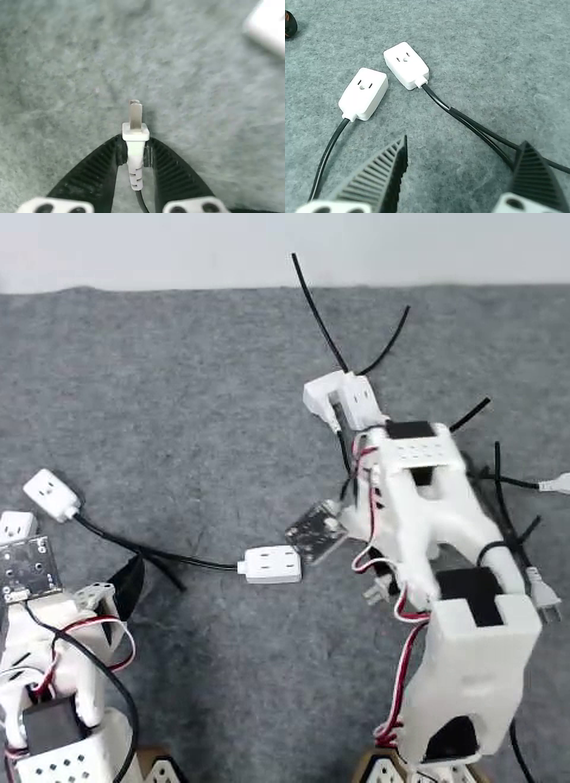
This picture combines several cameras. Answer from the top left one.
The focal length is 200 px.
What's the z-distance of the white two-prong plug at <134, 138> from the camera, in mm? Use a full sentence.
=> The distance between the lens and the white two-prong plug at <134, 138> is 116 millimetres.
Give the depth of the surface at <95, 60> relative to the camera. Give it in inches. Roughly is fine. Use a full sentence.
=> In this image, the depth of the surface at <95, 60> is roughly 5 inches.
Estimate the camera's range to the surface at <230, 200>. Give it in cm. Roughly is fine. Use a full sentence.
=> Along the camera's viewing axis, the surface at <230, 200> is 13 centimetres out.
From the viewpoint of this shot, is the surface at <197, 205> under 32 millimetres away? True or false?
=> false
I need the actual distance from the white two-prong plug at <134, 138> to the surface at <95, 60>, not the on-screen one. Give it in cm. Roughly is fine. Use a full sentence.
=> The segment joining the white two-prong plug at <134, 138> and the surface at <95, 60> has a length of 6 centimetres.
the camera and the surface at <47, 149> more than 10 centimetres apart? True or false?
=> true
